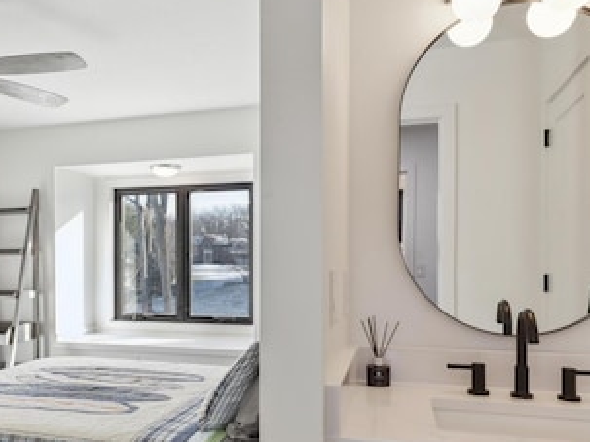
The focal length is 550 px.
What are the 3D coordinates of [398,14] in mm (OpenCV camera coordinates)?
(295, -615, 1760)

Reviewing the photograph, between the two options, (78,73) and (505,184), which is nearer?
(505,184)

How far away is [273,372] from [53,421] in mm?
1482

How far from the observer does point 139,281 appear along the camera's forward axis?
5.02 meters

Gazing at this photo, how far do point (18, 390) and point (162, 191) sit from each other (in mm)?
2668

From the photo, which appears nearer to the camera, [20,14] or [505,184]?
[505,184]

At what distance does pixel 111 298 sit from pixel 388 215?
154 inches

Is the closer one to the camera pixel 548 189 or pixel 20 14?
pixel 548 189

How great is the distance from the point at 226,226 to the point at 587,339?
11.7ft

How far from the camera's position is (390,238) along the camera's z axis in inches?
67.7

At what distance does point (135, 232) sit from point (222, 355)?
5.23ft

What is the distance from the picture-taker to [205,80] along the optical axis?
360 cm

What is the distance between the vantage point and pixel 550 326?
1.63 metres

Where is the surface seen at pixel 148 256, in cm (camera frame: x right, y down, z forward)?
(-140, 34, 503)

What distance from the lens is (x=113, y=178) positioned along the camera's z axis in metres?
5.03

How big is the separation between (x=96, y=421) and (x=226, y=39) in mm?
2027

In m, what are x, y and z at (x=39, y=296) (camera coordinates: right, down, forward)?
(-2.22, 0.66, 4.48)

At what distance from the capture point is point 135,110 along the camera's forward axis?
4207 millimetres

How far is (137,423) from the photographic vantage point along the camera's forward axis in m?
2.09

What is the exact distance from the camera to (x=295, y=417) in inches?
42.1

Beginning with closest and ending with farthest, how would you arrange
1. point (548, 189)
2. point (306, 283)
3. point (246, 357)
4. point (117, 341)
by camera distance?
point (306, 283) < point (548, 189) < point (246, 357) < point (117, 341)

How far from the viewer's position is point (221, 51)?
3131 millimetres

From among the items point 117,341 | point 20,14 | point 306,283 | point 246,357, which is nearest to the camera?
point 306,283
